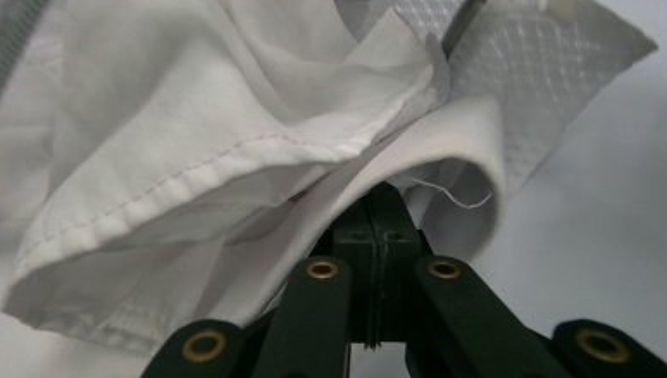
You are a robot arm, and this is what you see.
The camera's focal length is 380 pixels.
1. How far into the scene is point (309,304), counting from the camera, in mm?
62 mm.
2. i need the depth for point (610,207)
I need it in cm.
16.1 cm.
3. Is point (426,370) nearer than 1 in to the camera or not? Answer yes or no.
No.
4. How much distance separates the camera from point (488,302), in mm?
62 mm.
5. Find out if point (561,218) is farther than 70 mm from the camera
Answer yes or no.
Yes.
